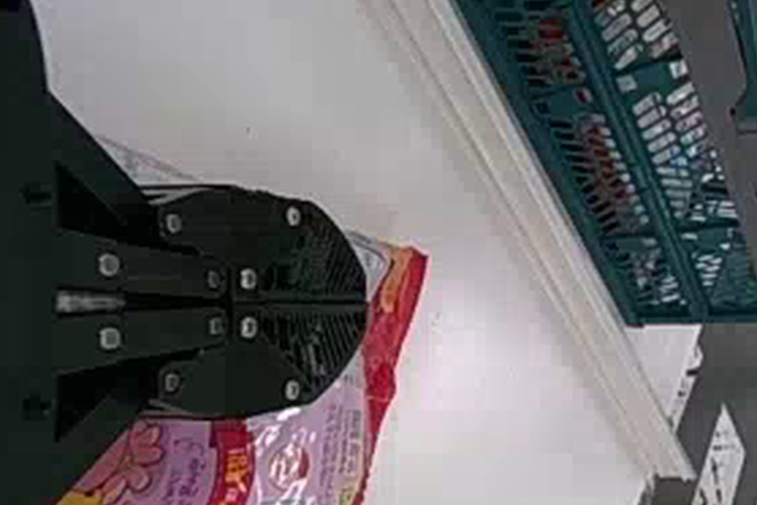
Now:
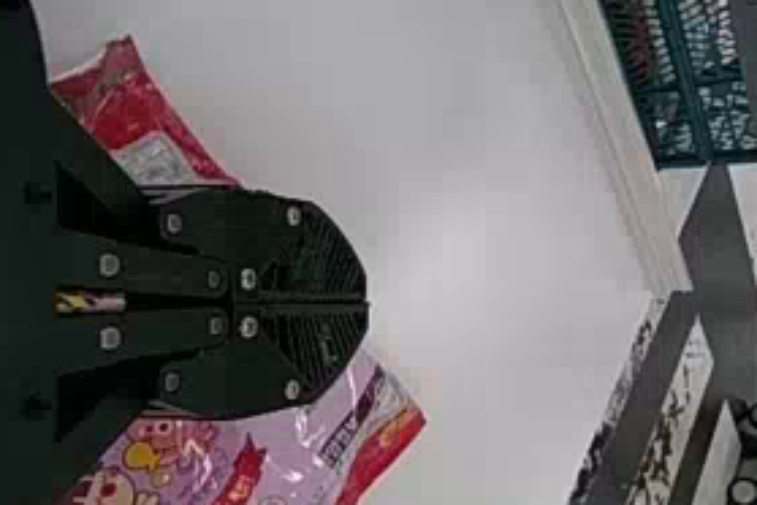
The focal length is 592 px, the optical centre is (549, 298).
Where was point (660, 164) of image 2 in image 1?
[642, 319]
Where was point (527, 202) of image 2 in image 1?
[434, 426]
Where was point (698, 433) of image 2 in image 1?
out of view
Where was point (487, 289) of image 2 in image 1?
out of view
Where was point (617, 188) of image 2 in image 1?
[582, 364]
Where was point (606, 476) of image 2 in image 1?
out of view
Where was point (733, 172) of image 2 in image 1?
hidden
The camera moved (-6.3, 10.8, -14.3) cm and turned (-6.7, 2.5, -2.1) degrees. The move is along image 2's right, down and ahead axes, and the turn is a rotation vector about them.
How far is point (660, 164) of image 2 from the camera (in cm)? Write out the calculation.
In image 1: (642, 319)
Lens distortion: small
Without the rotation = (642, 319) rotated by (6.7, -2.5, 2.1) degrees = (616, 253)
Disparity in y = 253 - 164 = 89 px
Pixels from centre = 253 - 298 = -45 px
Depth = (focal length · move down - pixels from centre · move ahead) / disparity = (592 · 10.8 - (-45) · (-14.3)) / 89 = (6393.6 - 643.5) / 89 = 5750.1 / 89 = 64.6 cm
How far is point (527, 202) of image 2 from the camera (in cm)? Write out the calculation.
In image 1: (434, 426)
Lens distortion: small
Without the rotation = (434, 426) rotated by (6.7, -2.5, 2.1) degrees = (406, 351)
Disparity in y = 351 - 202 = 149 px
Pixels from centre = 351 - 298 = 53 px
Depth = (focal length · move down - pixels from centre · move ahead) / disparity = (592 · 10.8 - 53 · (-14.3)) / 149 = (6393.6 - (-757.9)) / 149 = 7151.5 / 149 = 48.0 cm
